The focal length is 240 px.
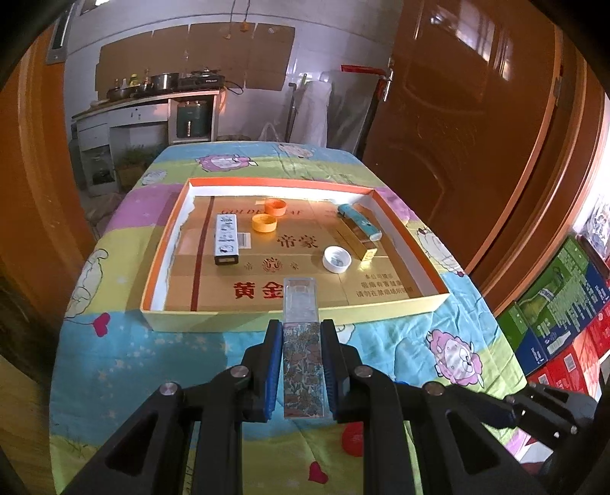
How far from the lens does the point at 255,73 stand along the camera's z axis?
56.76 inches

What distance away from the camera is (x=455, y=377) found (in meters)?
0.183

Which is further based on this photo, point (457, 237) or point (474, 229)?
point (457, 237)

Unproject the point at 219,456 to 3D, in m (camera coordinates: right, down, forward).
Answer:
(-0.021, 0.048, 0.041)

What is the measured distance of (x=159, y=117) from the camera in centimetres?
113.6

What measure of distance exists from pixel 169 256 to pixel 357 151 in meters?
1.279

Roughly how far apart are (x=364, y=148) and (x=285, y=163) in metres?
0.867

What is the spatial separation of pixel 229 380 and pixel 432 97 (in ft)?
3.102

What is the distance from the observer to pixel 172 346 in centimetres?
16.3

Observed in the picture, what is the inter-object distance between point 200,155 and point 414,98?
32.02 inches

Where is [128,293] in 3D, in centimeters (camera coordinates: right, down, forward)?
(-17.3, 2.7, 18.4)

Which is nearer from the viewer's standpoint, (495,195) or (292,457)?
(292,457)

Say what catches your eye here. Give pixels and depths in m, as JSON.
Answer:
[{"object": "yellow cap", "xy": [264, 223], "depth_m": 0.284}, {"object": "white cap", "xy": [336, 259], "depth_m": 0.266}, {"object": "black-and-white box", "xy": [226, 244], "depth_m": 0.232}, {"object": "patterned insert", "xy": [302, 343], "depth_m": 0.116}, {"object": "gold box", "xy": [358, 242], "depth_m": 0.275}, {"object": "orange cap", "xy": [275, 208], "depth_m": 0.325}]

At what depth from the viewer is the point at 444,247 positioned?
1.164ft

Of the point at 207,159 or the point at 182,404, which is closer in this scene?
the point at 182,404

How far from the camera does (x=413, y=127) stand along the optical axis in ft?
2.339

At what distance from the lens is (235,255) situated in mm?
225

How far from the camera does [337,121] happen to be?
4.825 ft
